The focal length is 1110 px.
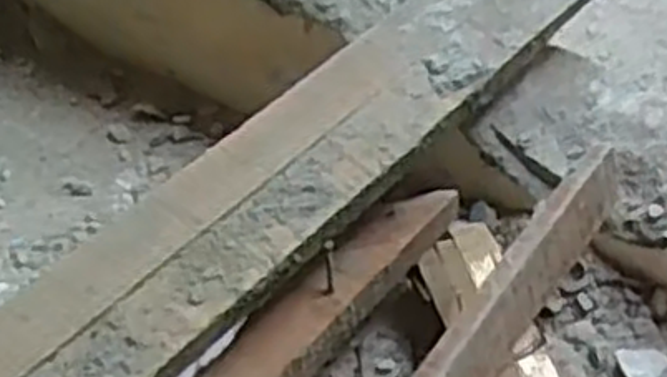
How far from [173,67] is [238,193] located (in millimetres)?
321

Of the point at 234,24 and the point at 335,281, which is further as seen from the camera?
the point at 234,24

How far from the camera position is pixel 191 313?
28.22 inches

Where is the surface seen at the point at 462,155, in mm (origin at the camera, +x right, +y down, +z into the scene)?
(106, -28, 920)

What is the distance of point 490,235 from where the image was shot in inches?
34.42

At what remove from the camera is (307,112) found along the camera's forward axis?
0.820 metres

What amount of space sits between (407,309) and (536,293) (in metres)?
0.124

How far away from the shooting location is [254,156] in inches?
31.31

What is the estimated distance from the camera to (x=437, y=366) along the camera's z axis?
0.728 metres

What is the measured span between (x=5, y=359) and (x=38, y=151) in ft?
1.180

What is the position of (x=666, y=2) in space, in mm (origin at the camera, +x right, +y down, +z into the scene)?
(354, -198, 1186)

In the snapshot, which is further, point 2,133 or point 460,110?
point 2,133

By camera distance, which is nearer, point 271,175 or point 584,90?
point 271,175

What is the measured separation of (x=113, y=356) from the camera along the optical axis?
692 mm

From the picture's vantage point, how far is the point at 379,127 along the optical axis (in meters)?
0.815

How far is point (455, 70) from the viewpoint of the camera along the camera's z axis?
2.812ft

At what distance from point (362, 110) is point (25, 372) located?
11.99 inches

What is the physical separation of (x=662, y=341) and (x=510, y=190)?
165mm

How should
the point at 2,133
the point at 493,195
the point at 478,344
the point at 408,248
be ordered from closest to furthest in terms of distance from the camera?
the point at 478,344 → the point at 408,248 → the point at 493,195 → the point at 2,133

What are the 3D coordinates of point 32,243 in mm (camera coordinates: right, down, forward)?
(-251, 46, 927)

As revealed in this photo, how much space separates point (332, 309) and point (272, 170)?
107mm

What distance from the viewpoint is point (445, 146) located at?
36.41 inches

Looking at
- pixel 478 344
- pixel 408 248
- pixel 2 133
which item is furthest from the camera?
pixel 2 133
